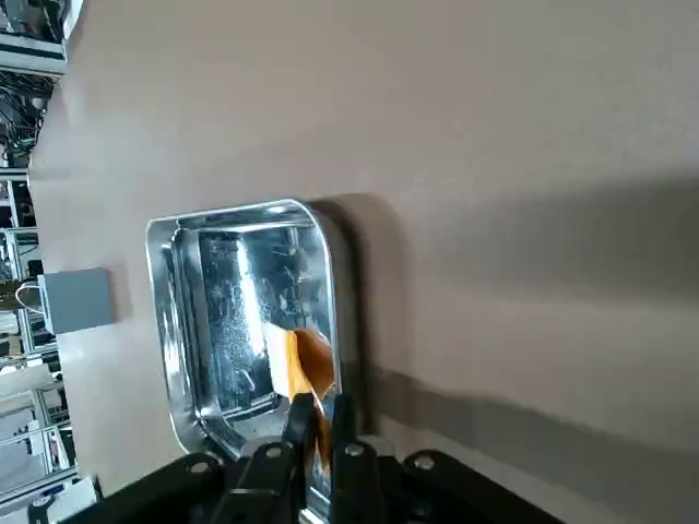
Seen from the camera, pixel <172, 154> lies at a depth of 36 cm.
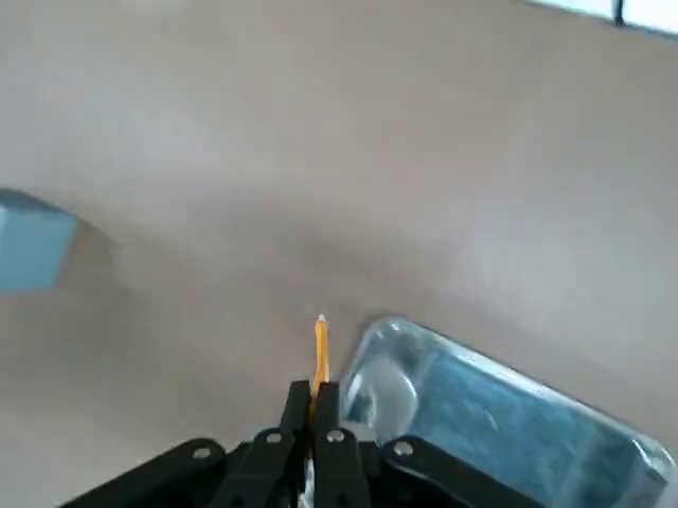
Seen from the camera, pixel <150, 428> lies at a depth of 44 cm.
